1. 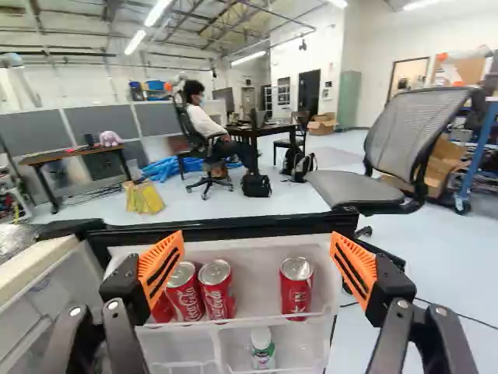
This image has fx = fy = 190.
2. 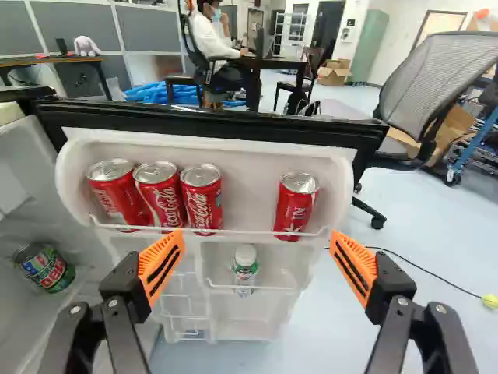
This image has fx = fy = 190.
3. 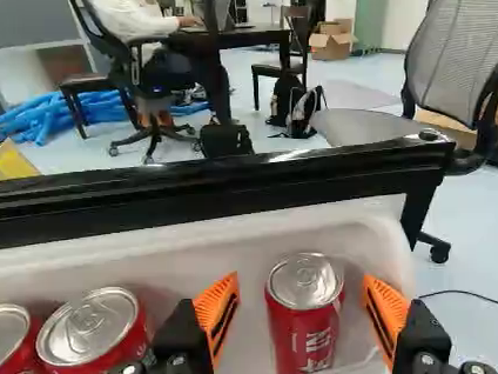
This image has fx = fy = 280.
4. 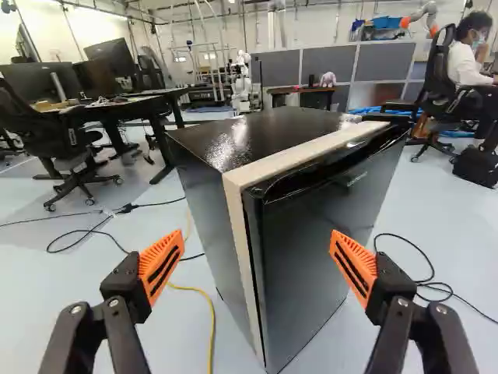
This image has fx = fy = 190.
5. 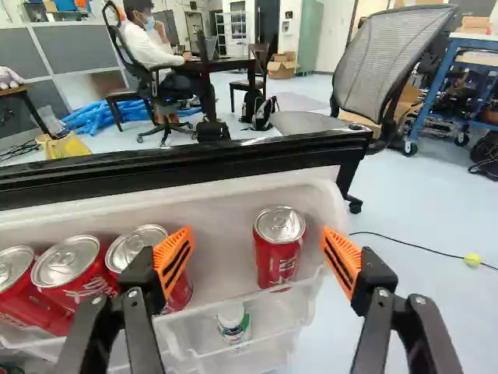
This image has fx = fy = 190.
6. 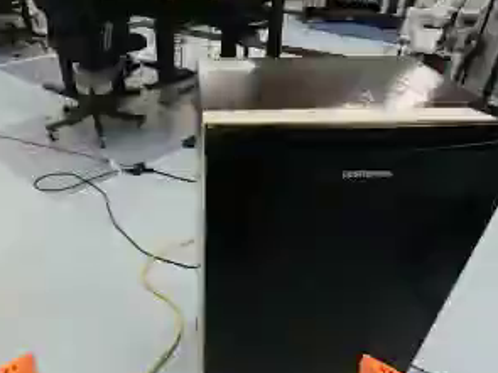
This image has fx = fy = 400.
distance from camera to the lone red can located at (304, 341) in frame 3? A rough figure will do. 0.2m
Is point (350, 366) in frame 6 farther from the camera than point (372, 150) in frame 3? yes
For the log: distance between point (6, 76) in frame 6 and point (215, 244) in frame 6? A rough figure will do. 3.9m
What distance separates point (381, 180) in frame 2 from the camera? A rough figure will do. 1.7m
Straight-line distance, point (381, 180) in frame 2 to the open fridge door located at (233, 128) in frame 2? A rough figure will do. 1.9m
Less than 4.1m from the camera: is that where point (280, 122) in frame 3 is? yes
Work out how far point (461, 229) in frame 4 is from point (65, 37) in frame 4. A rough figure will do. 7.4m
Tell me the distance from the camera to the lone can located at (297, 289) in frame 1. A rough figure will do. 0.3m
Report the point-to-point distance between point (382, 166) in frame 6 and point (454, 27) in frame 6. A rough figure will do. 3.0m
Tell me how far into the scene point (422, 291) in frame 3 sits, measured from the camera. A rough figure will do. 1.0m
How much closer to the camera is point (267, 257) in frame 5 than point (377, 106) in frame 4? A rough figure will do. 3.1m
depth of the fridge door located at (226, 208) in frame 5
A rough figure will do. 0.2m
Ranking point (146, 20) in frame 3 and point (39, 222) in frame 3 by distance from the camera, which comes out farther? point (146, 20) in frame 3
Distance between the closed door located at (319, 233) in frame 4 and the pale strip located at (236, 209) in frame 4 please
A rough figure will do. 0.2m
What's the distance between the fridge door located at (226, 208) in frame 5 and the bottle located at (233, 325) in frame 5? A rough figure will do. 0.2m
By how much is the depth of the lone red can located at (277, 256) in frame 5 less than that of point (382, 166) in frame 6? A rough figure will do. 0.4m
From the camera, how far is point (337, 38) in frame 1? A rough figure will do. 5.4m
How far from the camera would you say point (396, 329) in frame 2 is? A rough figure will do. 0.1m
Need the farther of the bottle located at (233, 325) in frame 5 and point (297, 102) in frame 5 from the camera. point (297, 102) in frame 5
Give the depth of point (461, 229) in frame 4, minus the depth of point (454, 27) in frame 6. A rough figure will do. -2.0m
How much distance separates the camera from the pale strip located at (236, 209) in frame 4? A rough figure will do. 0.3m
